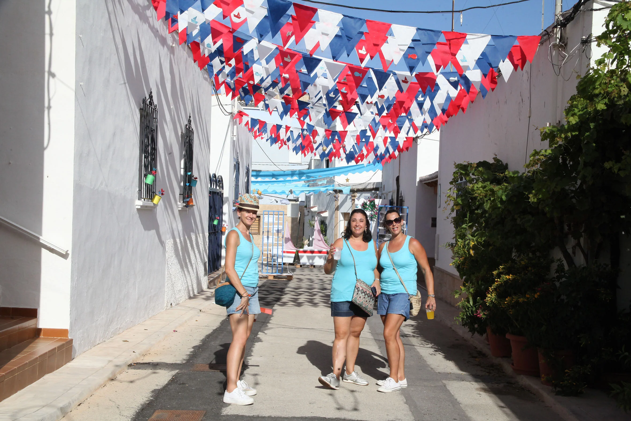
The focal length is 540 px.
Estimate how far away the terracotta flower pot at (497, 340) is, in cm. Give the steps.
Opposite edges: (489, 327), (493, 356)
True size ≈ 36.5 cm
Size in the image = √((493 − 489)² + (356 − 327)²) = 29 px
Distance = focal length × true size / size in the image = 540 × 36.5 / 29 = 679.7 cm
